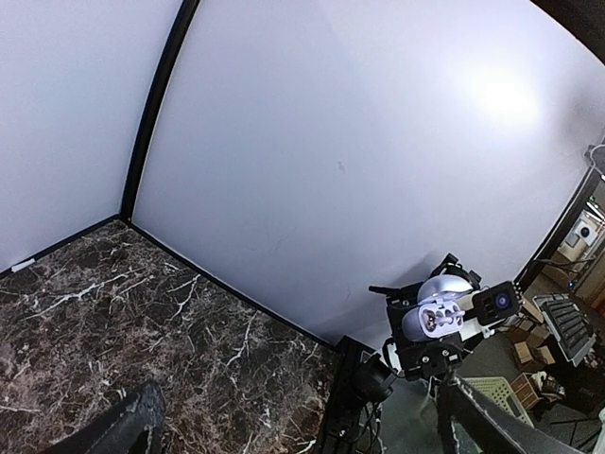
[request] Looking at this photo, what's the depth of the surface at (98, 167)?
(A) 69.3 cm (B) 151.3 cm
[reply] A
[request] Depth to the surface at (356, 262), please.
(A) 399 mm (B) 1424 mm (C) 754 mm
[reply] C
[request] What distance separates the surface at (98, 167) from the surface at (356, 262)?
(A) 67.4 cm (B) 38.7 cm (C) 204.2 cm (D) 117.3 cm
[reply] A
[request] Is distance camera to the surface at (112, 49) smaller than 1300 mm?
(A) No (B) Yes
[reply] B
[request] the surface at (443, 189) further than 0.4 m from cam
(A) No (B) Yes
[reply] B
